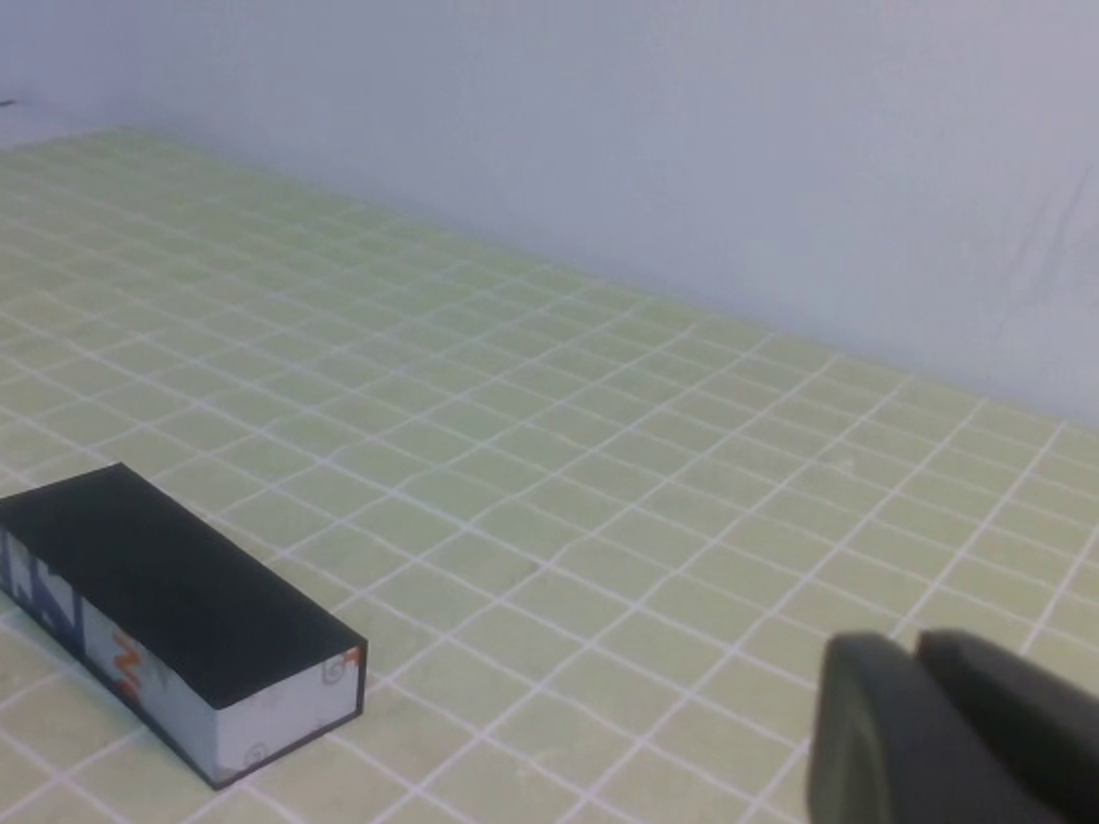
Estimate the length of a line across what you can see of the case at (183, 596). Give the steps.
Physical size ≈ 7.3 cm
Opposite edges: (103, 682), (233, 544)
Size in pixels = √((233 - 103)² + (682 - 544)²) = 190 px
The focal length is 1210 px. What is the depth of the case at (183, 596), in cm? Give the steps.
Distance = focal length × physical size / size in pixels = 1210 × 7.3 / 190 = 46.5 cm
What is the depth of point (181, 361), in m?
0.731
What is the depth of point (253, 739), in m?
0.428
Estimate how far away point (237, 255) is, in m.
0.897
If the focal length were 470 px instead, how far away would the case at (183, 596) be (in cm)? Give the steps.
Distance = focal length × physical size / size in pixels = 470 × 7.3 / 190 = 18.1 cm
